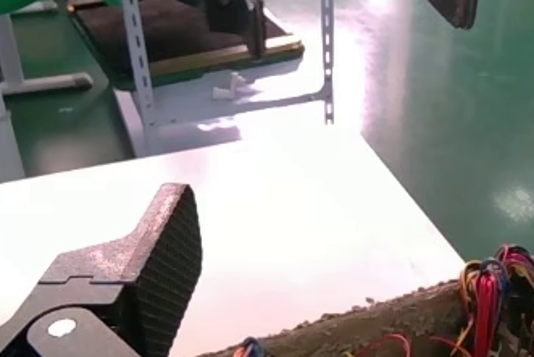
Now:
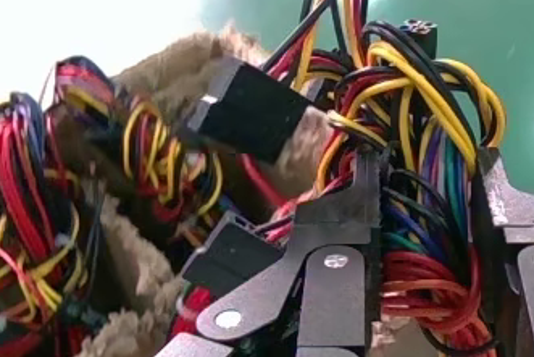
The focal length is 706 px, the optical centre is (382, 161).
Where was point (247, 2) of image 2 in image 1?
[449, 195]
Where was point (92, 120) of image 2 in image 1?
[513, 286]
